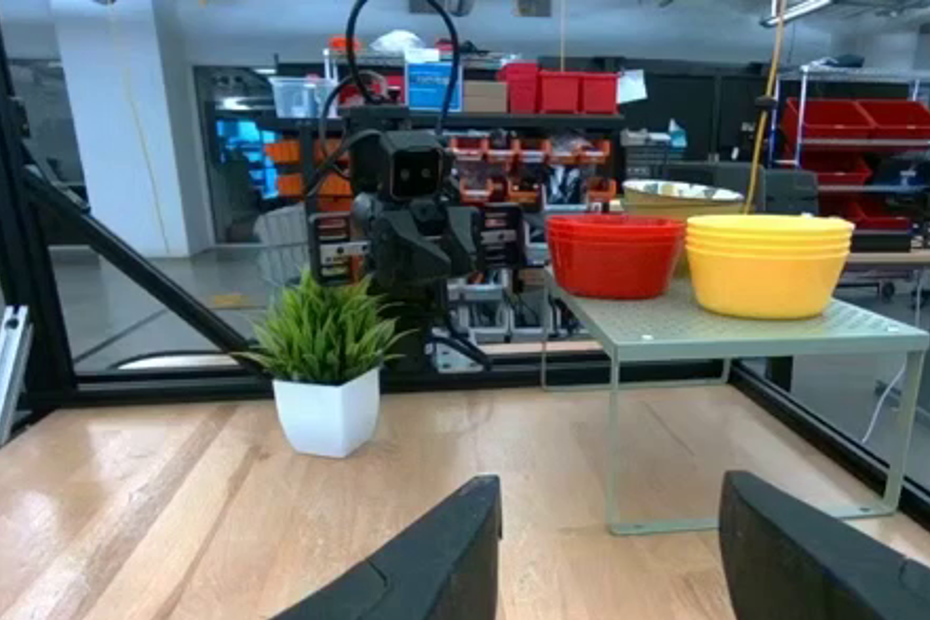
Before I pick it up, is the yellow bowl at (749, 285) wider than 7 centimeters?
no
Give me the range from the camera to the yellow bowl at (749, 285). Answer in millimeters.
478 millimeters
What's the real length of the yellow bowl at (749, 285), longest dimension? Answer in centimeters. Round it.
10 centimeters
